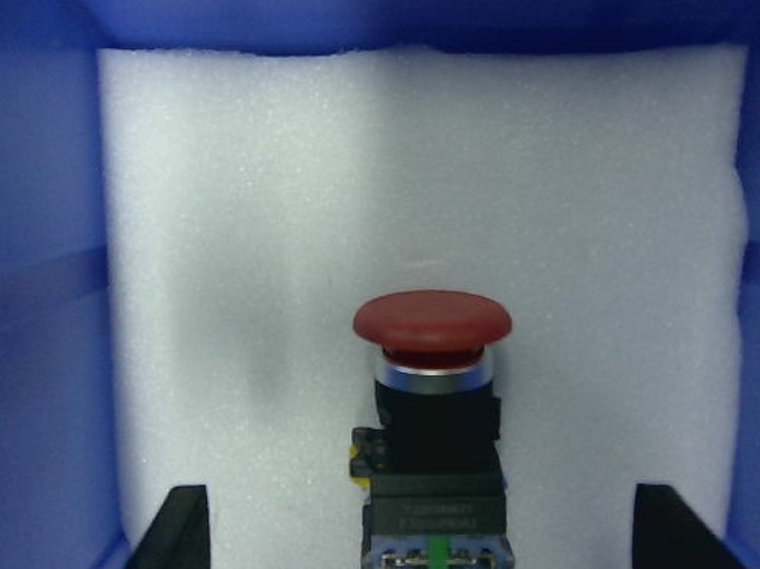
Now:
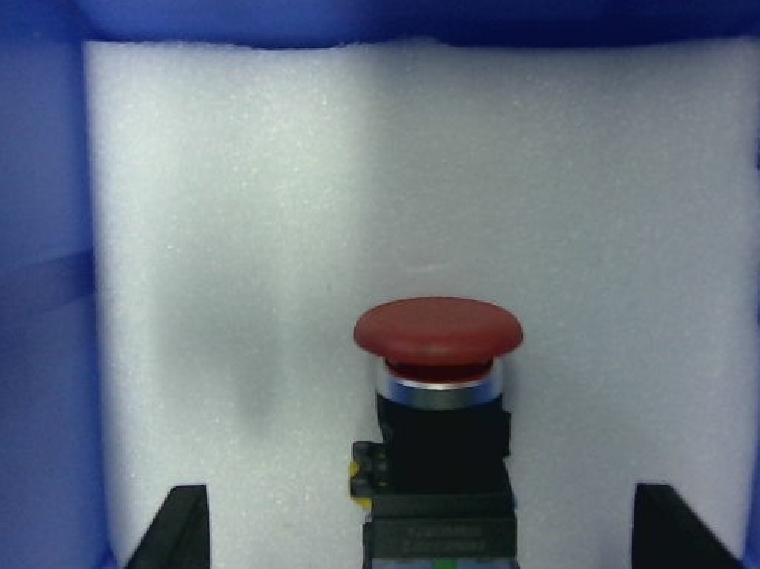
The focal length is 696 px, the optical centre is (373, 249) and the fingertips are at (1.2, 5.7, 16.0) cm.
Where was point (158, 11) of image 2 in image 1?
[169, 21]
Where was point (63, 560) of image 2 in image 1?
[76, 542]
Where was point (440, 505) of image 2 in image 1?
[434, 484]
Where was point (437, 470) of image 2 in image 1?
[431, 452]
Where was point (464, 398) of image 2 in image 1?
[457, 384]
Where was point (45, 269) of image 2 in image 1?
[60, 264]
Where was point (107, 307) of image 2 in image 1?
[120, 300]
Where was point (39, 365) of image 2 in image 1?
[56, 354]
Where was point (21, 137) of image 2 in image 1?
[41, 139]
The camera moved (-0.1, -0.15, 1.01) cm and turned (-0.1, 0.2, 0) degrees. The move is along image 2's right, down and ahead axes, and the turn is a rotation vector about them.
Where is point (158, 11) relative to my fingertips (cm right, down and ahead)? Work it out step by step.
Match in image 1: (169, 21)
Lens distortion: small
Without the rotation = (169, 21) rotated by (0.1, -0.2, 0) degrees = (166, 19)
Parallax in x = 166 - 158 = 8 px, too small to triangulate
Depth by eye: about 16.6 cm
Right of the camera = (x - centre x) * depth / focal length = (158 - 373) * 16.6 / 696 = -5.1 cm
Down from the camera = (y - centre y) * depth / focal length = (11 - 249) * 16.6 / 696 = -5.7 cm
From the fingertips = (right, down, depth) - fingertips = (-5.1, -5.7, 16.6) - (1.2, 5.7, 16.0) = (-6.3, -11.4, 0.6) cm
Is that point where the fingertips would close? no
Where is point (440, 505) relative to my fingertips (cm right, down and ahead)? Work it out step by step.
Match in image 1: (434, 484)
Lens distortion: small
Without the rotation = (434, 484) rotated by (0.1, -0.2, 0) degrees = (432, 483)
Parallax in y = 483 - 505 = -22 px
Pixels from centre = 483 - 249 = 234 px
Depth = (focal length * move down - pixels from centre * move ahead) / parallax = (696 * (-0.15) - 234 * 1.01) / (-22) = (-104.4 - 236.34) / (-22) = -340.74 / (-22) = 15.5 cm
Right of the camera = (x - centre x) * depth / focal length = (440 - 373) * 15.5 / 696 = 1.5 cm
Down from the camera = (y - centre y) * depth / focal length = (505 - 249) * 15.5 / 696 = 5.7 cm
From the fingertips = (right, down, depth) - fingertips = (1.5, 5.7, 15.5) - (1.2, 5.7, 16.0) = (0.3, 0.0, -0.5) cm
Is that point where the fingertips would close? yes
